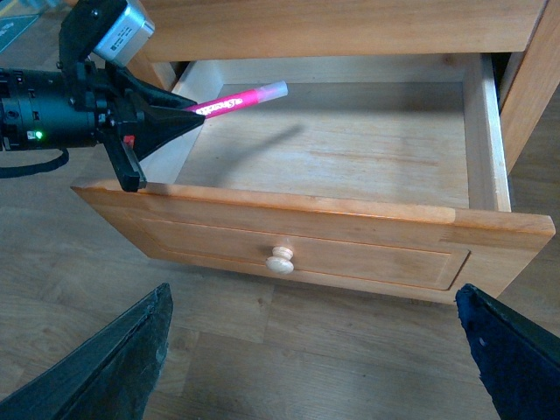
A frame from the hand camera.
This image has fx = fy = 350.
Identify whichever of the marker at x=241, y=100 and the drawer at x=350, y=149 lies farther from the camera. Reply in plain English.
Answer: Of the marker at x=241, y=100 and the drawer at x=350, y=149, the one sitting further away is the drawer.
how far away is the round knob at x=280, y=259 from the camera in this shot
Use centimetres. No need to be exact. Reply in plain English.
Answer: The round knob at x=280, y=259 sits 30 cm from the camera.
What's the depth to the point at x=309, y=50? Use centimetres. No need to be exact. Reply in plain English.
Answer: The point at x=309, y=50 has a depth from the camera of 34 cm.
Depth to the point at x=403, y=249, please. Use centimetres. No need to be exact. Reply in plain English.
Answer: The point at x=403, y=249 appears at a camera distance of 26 cm.
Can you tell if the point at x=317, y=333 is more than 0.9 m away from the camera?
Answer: No.
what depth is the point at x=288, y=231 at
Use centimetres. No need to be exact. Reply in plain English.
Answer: The depth of the point at x=288, y=231 is 28 cm.
